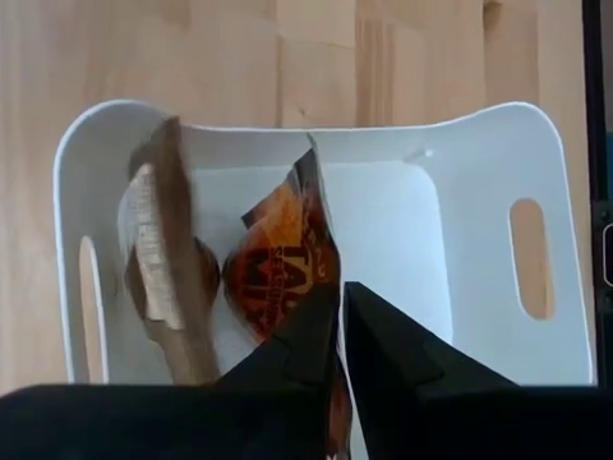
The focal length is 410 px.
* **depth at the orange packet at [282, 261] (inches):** 5
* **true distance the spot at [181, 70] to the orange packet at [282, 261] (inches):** 5
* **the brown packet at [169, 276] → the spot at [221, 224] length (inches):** 3
